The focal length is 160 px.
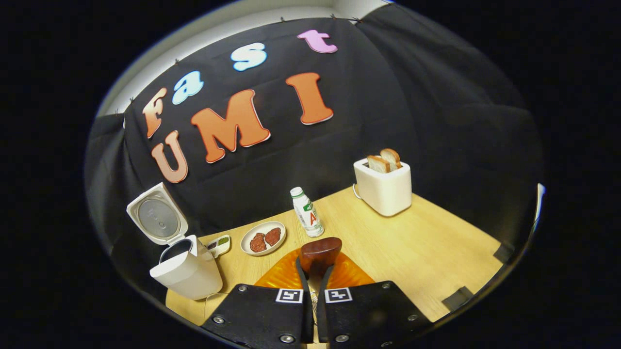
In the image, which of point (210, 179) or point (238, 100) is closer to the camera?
point (238, 100)

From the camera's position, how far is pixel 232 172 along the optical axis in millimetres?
681

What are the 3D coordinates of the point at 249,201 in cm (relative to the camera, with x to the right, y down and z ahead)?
(-31.9, 13.8, 74.0)

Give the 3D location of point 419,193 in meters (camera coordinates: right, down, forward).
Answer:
(0.636, 0.108, 0.758)

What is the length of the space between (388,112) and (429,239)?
690 mm

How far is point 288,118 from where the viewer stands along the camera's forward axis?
635 millimetres

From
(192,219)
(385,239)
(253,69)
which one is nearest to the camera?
(385,239)

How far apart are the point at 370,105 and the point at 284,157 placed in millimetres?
509

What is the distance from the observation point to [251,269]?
37.3 centimetres

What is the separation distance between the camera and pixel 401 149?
0.73m

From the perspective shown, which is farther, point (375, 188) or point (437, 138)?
point (437, 138)

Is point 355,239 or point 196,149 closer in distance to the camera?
point 355,239

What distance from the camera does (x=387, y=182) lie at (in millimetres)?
357

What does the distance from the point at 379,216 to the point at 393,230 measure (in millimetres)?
84

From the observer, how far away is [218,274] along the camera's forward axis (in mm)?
323

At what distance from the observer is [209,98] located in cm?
54.4

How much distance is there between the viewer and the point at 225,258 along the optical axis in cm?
45.4

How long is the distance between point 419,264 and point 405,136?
0.73 meters

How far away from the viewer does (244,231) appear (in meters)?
0.63

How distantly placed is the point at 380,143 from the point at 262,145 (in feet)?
1.88

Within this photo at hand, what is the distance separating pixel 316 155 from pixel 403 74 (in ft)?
2.43

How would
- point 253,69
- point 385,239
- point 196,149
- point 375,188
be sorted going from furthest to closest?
point 196,149 → point 253,69 → point 375,188 → point 385,239

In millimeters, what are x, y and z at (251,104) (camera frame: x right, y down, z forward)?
(-270, -370, 583)
